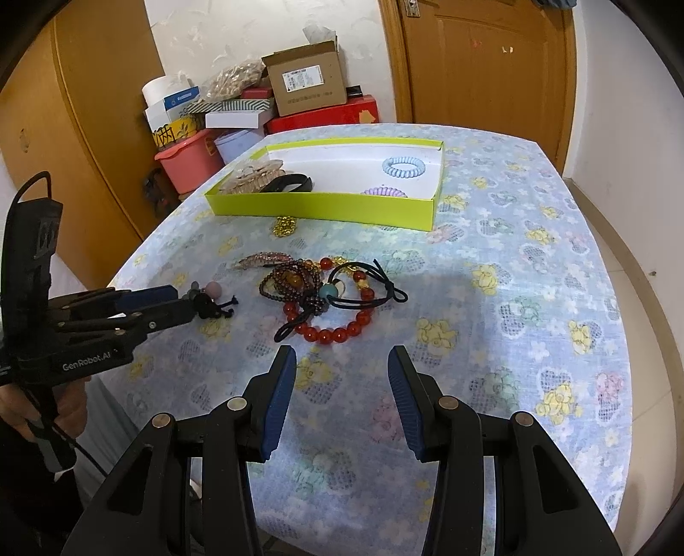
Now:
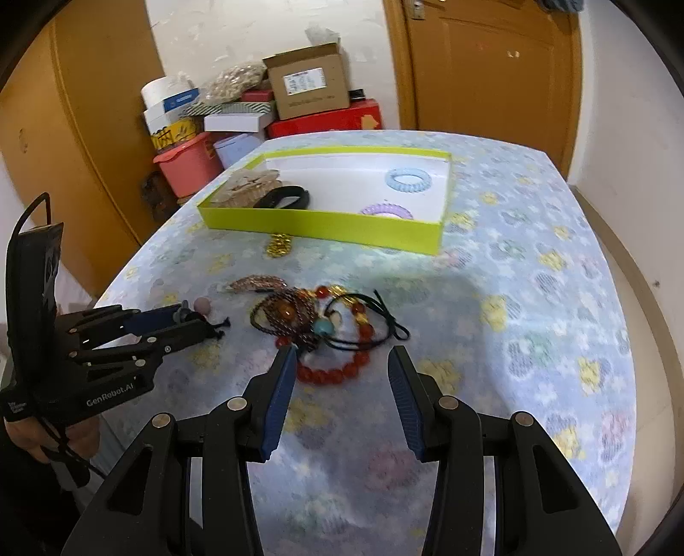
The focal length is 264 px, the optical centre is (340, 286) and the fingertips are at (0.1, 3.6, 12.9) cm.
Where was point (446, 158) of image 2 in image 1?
[439, 147]
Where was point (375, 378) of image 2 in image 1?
[376, 336]
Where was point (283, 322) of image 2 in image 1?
[291, 288]
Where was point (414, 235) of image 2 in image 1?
[410, 213]
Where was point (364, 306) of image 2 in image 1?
[364, 273]
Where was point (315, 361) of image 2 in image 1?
[320, 323]
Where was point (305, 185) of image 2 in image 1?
[307, 173]
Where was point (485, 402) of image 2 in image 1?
[480, 356]
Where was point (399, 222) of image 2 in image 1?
[396, 200]
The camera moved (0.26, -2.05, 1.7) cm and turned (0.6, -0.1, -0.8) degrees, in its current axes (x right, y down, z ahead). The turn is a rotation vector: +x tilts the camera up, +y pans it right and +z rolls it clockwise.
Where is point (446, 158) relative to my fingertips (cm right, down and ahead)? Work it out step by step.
In image 1: (439, 147)
Lens distortion: too large to triangulate
Depth ≈ 26.5 cm
Right of the camera ≈ 12.3 cm
Down from the camera ≈ -15.1 cm
Offset = (right, down, depth) - fingertips = (12.3, -15.1, 26.5) - (0.1, 3.6, 12.9) = (12.2, -18.7, 13.6) cm
Would closing now pinch that exact spot? no
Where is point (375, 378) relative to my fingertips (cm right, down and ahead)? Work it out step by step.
In image 1: (376, 336)
Lens distortion: too large to triangulate
Depth ≈ 14.8 cm
Right of the camera ≈ 2.0 cm
Down from the camera ≈ 5.4 cm
Offset = (right, down, depth) - fingertips = (2.0, 5.4, 14.8) - (0.1, 3.6, 12.9) = (1.9, 1.8, 1.9) cm
Would closing now pinch that exact spot? no
